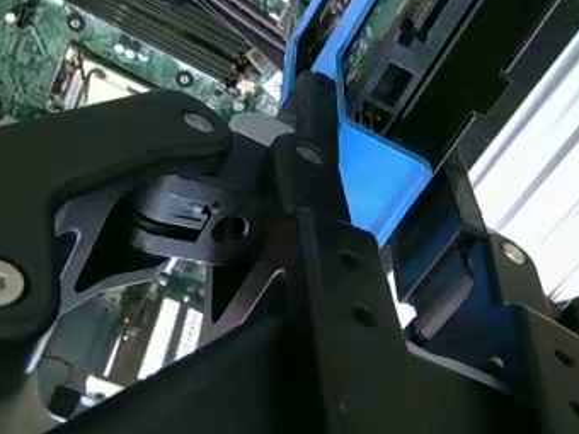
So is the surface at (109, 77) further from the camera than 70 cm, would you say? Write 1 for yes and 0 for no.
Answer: 0
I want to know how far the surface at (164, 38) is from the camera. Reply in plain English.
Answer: It's roughly 41.9 cm from the lens.
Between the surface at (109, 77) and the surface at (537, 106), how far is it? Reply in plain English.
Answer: About 28.6 cm, straight-line.
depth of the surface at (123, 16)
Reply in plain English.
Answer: Estimated at 41.3 cm.
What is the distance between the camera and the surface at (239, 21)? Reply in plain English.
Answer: The depth is 34.6 cm.
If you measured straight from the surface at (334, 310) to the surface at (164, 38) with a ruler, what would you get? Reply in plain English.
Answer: 37.0 cm
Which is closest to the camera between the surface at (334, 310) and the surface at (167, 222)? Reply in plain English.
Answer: I'd say the surface at (334, 310).
